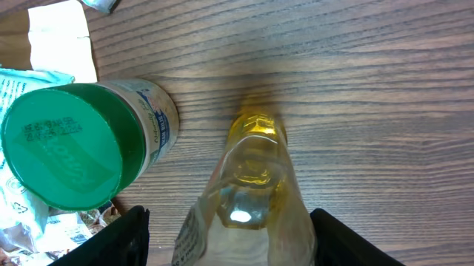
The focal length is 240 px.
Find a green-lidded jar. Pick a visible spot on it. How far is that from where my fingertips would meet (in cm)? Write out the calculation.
Where the fingertips would meet: at (234, 219), depth: about 9.5 cm
Green-lidded jar: at (78, 140), depth: about 11.6 cm
Forward = object depth - fingertip depth = 11.6 - 9.5 = 2.1 cm
Right of the fingertips: about -7.6 cm
Down from the fingertips: about -3.1 cm
Total distance = sqrt(forward^2 + right^2 + down^2) = sqrt(2.1^2 + (-7.6)^2 + (-3.1)^2) = 8.5 cm
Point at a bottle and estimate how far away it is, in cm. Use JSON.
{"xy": [247, 228], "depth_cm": 7.4}
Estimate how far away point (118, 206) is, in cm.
22.6
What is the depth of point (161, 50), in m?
0.182
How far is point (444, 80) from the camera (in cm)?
16.5
